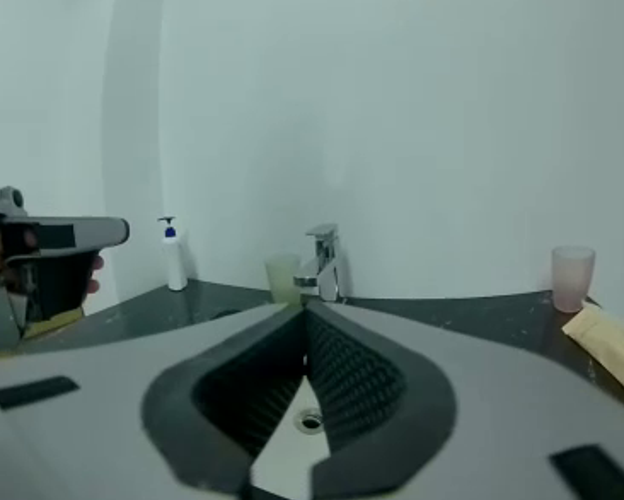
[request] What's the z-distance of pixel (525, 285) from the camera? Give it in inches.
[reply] 18.5 in
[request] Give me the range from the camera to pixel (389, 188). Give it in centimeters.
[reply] 51.9 cm
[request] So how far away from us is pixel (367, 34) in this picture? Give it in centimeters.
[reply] 43.5 cm
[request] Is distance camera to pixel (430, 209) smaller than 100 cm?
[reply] Yes
